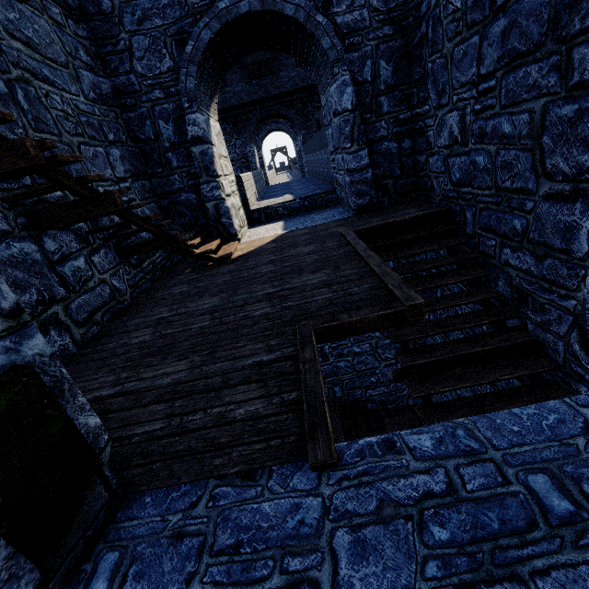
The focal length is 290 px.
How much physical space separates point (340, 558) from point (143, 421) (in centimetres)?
169

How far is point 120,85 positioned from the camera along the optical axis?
5828mm

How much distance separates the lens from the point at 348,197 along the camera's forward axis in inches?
280

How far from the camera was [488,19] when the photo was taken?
3.80 metres

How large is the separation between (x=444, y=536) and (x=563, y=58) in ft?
14.3

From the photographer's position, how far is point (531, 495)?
4.14 feet

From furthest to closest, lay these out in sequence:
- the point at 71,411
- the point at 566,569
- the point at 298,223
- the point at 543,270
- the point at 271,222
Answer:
1. the point at 271,222
2. the point at 298,223
3. the point at 543,270
4. the point at 71,411
5. the point at 566,569

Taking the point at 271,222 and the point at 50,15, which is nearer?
the point at 50,15

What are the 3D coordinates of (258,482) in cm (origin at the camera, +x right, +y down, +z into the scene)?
(-20, 102, 160)

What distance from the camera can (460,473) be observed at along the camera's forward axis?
1407 mm

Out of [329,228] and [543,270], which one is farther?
[329,228]

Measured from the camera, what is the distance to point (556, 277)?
3658mm

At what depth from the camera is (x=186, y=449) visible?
74.1 inches

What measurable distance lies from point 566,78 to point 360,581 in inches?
179

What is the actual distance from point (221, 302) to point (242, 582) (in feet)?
10.1

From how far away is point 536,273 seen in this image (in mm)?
3969

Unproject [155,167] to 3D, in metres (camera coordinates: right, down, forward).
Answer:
(-3.06, -2.80, 6.46)

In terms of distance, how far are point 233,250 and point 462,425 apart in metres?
5.29

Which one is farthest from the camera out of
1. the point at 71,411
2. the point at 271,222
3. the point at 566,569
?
the point at 271,222

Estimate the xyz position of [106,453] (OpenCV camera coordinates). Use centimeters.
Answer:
(-112, 95, 176)

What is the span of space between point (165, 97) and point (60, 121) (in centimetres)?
241

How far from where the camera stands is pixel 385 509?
134cm

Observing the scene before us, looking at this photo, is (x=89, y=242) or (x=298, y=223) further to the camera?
(x=298, y=223)
